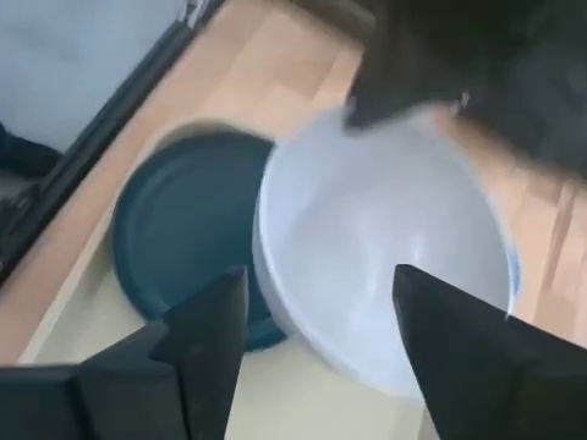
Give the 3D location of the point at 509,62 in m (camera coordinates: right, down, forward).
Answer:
(0.085, -0.062, 0.153)

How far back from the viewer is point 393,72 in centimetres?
18.5

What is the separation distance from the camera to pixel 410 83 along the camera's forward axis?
0.181 meters

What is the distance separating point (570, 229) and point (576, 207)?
1.33 inches

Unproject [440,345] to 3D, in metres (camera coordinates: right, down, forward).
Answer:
(0.029, 0.025, 0.078)

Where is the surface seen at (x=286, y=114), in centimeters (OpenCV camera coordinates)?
(-0.7, -11.3, 42.0)

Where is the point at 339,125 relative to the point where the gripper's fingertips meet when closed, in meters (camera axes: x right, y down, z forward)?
(0.016, -0.070, 0.108)

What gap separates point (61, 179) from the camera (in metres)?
0.341

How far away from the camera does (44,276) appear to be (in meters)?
0.321

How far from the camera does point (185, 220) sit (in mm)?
349

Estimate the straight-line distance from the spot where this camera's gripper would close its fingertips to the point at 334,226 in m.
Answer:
0.135

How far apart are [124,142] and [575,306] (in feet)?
1.688

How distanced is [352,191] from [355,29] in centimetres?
30.6

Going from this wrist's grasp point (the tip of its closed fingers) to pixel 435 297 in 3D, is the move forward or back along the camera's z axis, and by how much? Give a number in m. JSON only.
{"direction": "back", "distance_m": 0.030}

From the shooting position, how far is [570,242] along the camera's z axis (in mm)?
466

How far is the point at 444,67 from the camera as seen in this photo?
167mm

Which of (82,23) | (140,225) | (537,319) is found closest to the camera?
(140,225)

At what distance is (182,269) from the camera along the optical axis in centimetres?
33.5

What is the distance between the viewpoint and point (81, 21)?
141.0 cm

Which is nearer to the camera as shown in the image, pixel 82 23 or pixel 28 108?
pixel 28 108

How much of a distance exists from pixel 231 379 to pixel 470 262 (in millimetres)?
200

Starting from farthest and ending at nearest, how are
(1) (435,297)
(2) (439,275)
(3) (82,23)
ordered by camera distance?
(3) (82,23) > (2) (439,275) > (1) (435,297)

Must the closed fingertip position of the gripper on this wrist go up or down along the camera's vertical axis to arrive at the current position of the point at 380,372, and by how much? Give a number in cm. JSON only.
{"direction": "down", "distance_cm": 5.3}

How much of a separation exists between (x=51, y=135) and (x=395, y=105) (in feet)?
4.553

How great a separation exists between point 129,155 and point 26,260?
4.90 inches

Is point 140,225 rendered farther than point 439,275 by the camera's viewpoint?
Yes

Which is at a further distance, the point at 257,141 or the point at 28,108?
the point at 28,108
